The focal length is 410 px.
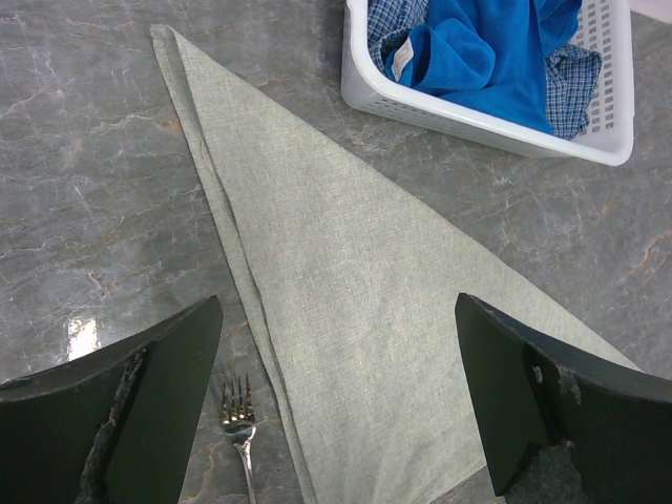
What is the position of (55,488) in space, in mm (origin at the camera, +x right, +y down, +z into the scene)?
(-47, 39, 67)

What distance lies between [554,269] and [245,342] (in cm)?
40.3

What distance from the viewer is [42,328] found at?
11.41 inches

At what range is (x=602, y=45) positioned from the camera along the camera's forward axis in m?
0.48

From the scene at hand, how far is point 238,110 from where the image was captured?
366 millimetres

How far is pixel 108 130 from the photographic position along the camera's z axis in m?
0.32

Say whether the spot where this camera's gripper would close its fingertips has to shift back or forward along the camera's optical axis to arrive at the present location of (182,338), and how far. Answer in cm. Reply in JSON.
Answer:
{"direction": "back", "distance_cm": 3.6}

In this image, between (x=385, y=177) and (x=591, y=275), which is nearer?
(x=385, y=177)

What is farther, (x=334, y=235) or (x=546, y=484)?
(x=334, y=235)

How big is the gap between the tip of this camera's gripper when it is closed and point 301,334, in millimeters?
232

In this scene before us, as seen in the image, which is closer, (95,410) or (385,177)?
(95,410)

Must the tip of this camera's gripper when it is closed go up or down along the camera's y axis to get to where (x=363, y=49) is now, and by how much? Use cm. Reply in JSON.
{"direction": "up", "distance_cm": 17.0}

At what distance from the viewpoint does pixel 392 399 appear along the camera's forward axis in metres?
0.41

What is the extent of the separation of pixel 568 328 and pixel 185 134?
0.50 meters

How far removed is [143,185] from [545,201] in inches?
18.53

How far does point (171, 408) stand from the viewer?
106 millimetres

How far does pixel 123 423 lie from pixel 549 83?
0.52 m

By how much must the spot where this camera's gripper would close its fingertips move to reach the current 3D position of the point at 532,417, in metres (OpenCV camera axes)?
(0.043, 0.017, -0.060)

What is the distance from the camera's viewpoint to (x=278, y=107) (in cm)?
38.3

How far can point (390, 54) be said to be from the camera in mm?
344

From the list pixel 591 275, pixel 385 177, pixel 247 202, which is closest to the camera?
pixel 247 202

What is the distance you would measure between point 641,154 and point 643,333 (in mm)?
278

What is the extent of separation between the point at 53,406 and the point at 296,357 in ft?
1.02

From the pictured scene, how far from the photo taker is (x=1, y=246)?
284 millimetres

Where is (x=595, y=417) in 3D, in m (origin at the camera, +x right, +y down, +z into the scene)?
(0.042, 0.027, 0.067)

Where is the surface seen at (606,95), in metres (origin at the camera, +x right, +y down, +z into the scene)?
(0.302, -0.181, 0.465)

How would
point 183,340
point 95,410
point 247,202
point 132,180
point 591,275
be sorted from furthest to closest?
point 591,275 > point 247,202 > point 132,180 > point 183,340 > point 95,410
